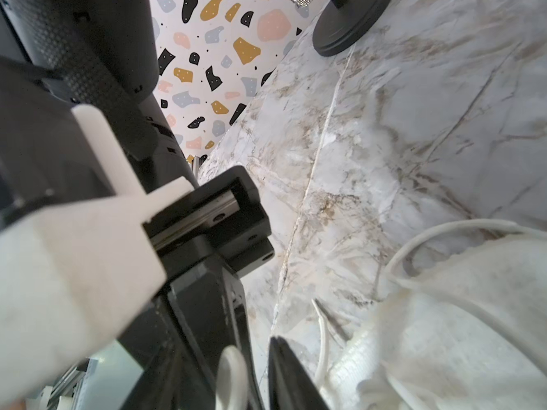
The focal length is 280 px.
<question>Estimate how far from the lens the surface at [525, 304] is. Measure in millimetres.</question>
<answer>137</answer>
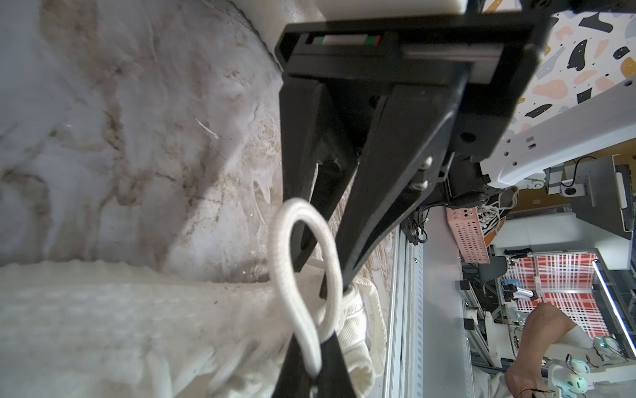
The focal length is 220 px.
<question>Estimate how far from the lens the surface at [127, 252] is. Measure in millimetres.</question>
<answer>110</answer>
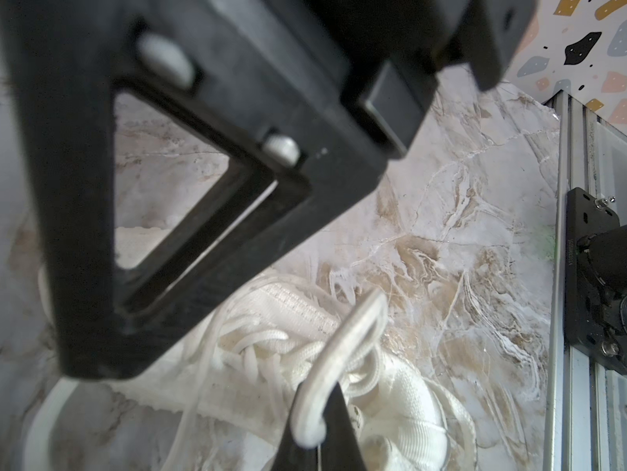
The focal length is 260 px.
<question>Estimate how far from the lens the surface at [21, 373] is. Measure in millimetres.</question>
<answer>138</answer>
